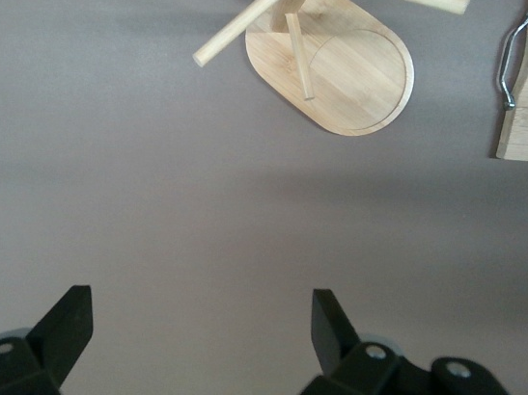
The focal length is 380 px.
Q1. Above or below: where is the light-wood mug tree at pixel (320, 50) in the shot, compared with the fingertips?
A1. above

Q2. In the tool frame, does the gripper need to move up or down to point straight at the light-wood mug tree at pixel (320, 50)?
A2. up

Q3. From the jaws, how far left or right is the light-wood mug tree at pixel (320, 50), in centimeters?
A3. right by 12.5 cm

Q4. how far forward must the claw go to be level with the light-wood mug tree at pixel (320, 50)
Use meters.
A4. about 0.304 m

